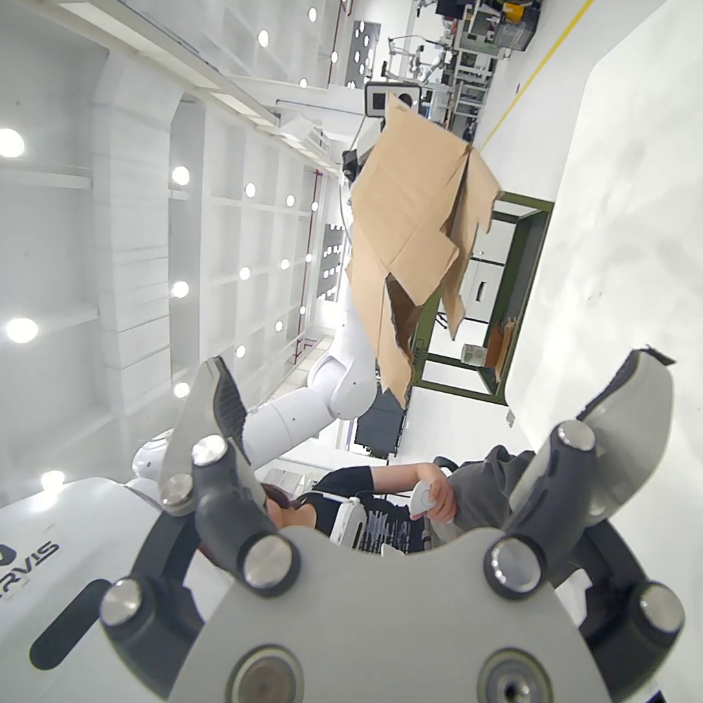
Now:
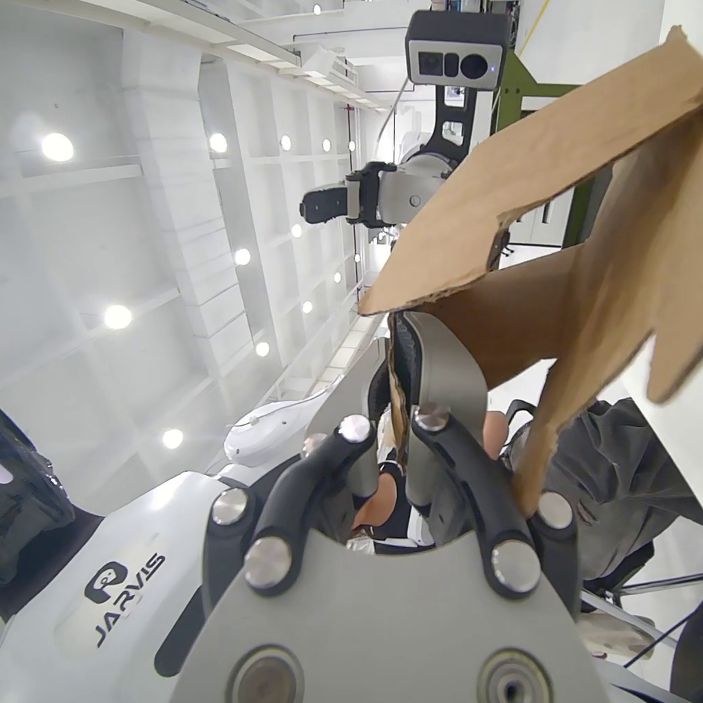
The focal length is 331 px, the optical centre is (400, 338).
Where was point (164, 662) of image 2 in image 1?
[41, 653]
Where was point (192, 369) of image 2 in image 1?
[93, 403]
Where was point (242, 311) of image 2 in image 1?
[166, 346]
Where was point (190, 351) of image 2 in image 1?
[94, 381]
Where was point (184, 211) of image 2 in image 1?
[127, 233]
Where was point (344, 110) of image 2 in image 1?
[313, 174]
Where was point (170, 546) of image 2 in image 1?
[66, 537]
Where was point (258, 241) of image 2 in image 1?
[201, 277]
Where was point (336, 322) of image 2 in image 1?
[269, 372]
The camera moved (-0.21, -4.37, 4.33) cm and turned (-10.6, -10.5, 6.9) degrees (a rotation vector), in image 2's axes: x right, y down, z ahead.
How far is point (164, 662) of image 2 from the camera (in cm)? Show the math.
Match in image 1: (41, 653)
Lens distortion: too large to triangulate
Depth: about 22.6 cm
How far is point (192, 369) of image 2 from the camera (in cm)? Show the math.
Match in image 1: (93, 403)
Lens distortion: too large to triangulate
Depth: about 454.3 cm
